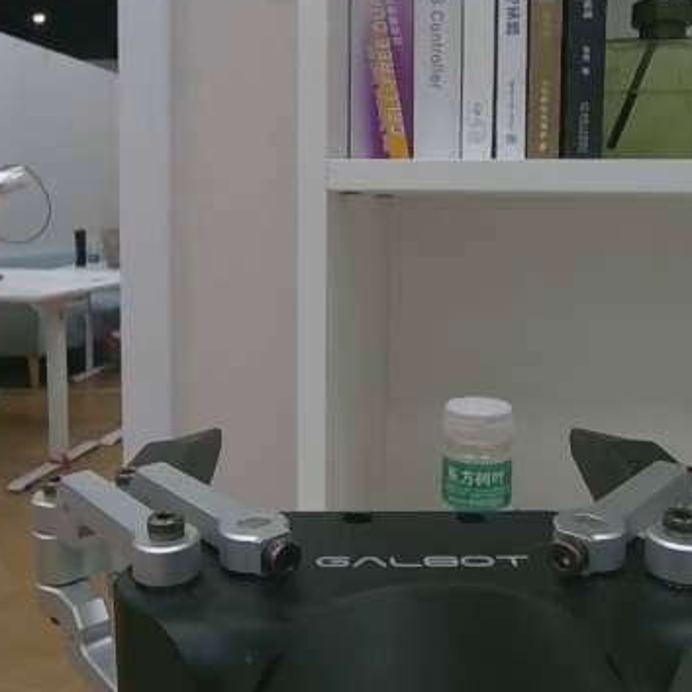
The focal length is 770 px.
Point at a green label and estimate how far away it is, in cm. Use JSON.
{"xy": [475, 487], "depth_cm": 43.4}
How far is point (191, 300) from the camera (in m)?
0.748
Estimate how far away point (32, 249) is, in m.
4.787
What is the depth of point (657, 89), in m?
0.523
